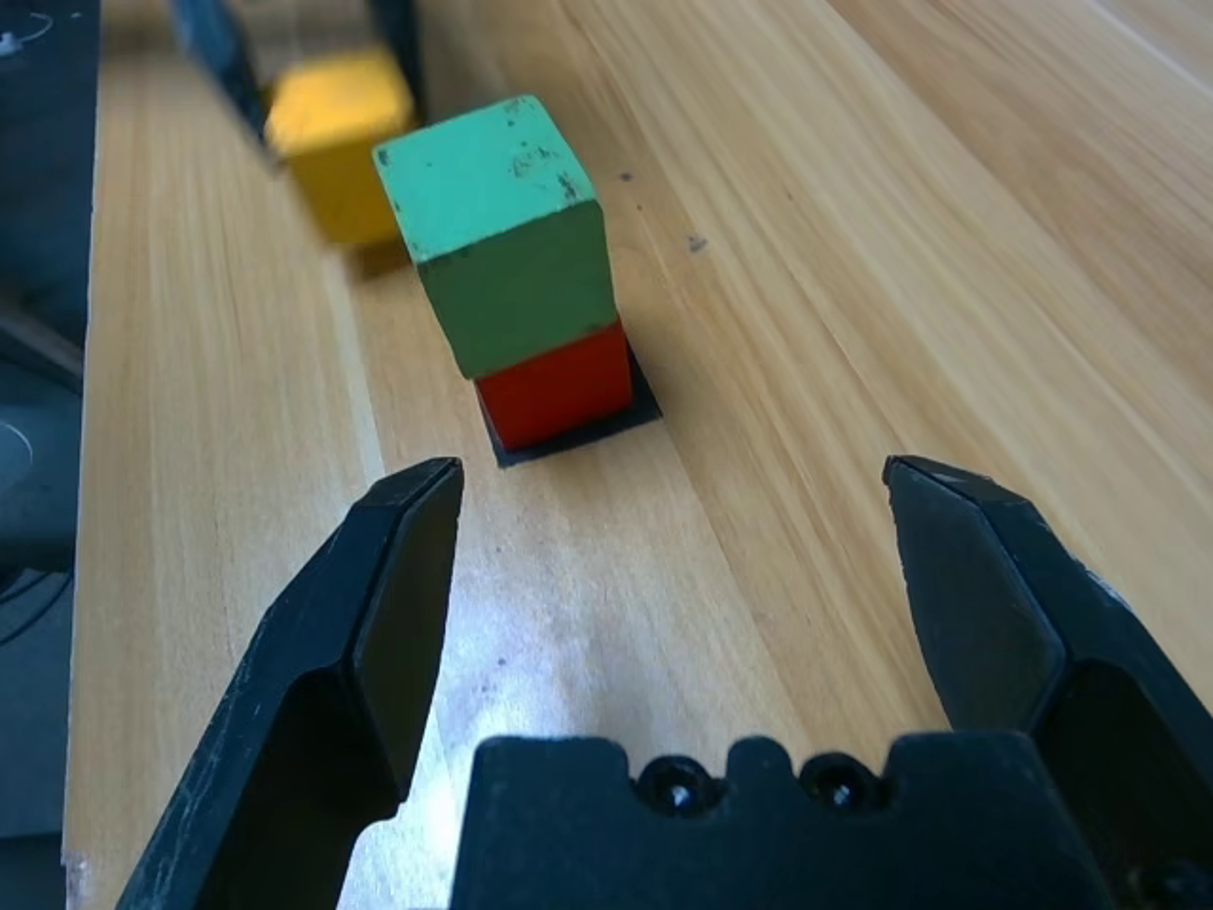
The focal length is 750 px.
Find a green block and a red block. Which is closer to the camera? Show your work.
Green block: pixel (499, 213), depth ≈ 15.2 cm
Red block: pixel (575, 383), depth ≈ 19.8 cm
Compare the depths: 15.2 < 19.8
Closer to the camera: green block
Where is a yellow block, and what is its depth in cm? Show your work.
Location: (343, 103)
Edges: (326, 57), (369, 244)
Apparent span = √((369 − 326)² + (244 − 57)²) = 192 px
Actual span ≈ 6.2 cm
Distance = focal length × actual span / apparent span = 750 × 6.2 / 192 = 24.2 cm
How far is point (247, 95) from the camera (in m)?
0.230
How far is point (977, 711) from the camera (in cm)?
9.1
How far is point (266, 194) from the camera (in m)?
0.286
